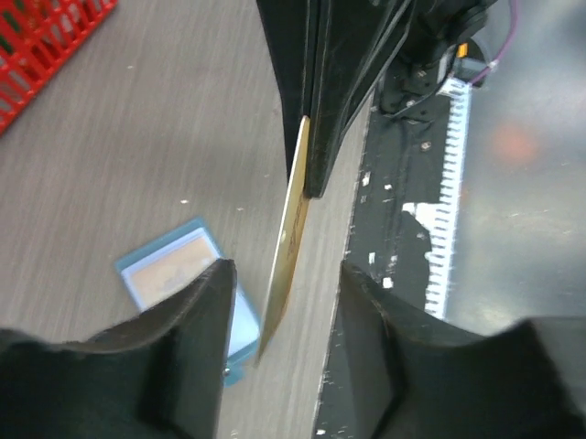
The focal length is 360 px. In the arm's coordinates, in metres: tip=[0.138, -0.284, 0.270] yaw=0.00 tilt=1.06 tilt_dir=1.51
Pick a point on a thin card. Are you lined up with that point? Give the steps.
Thin card: at (296, 200)
Where the gripper would land, going straight down: (265, 279)
Error right in the picture: about 0.002 m
Error up in the picture: about 0.022 m
Picture right, in the arm's axes = (cos(yaw), sin(yaw)) = (cos(0.00), sin(0.00)) = (1.000, 0.000)
Picture up, in the arm's axes = (-sin(yaw), cos(yaw)) = (0.000, 1.000)
Move = error right * picture right + error up * picture up = 0.002 * (1.000, 0.000) + 0.022 * (0.000, 1.000) = (0.002, 0.022) m
Goal = tip + move = (0.138, -0.284) + (0.002, 0.022) = (0.140, -0.262) m
Distance to move = sqrt(0.002^2 + 0.022^2) = 0.022 m
Lined up (within 0.02 m)? 0.022 >= 0.02, so no
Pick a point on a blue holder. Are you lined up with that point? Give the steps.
Blue holder: at (244, 333)
Where the gripper would land, going straight down: (265, 279)
Error right in the picture: about -0.021 m
Error up in the picture: about -0.055 m
Picture right, in the arm's axes = (cos(yaw), sin(yaw)) = (cos(0.00), sin(0.00)) = (1.000, 0.000)
Picture up, in the arm's axes = (-sin(yaw), cos(yaw)) = (0.000, 1.000)
Move = error right * picture right + error up * picture up = -0.021 * (1.000, 0.000) + (-0.055) * (0.000, 1.000) = (-0.021, -0.055) m
Goal = tip + move = (0.138, -0.284) + (-0.021, -0.055) = (0.117, -0.339) m
Distance to move = sqrt((-0.021)^2 + (-0.055)^2) = 0.059 m
Lined up (within 0.02 m)? 0.059 >= 0.02, so no
